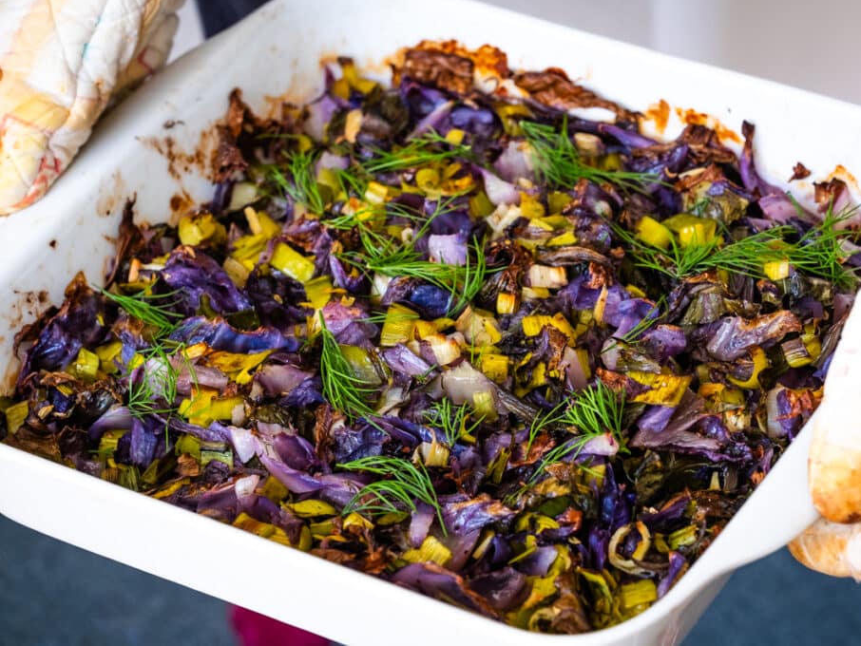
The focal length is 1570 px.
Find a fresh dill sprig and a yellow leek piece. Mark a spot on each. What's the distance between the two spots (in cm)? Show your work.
Fresh dill sprig: pixel (755, 253), depth ≈ 55.3 cm
Yellow leek piece: pixel (237, 364), depth ≈ 53.4 cm
Difference in the image plane ≈ 18.4 cm
Depth difference = 55.3 - 53.4 = 1.9 cm
Distance = √(difference in the image plane² + depth difference²) = √(18.4² + 1.9²) = 18.5 cm
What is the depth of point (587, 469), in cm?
48.9
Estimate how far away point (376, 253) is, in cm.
56.3
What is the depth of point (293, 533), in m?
0.482
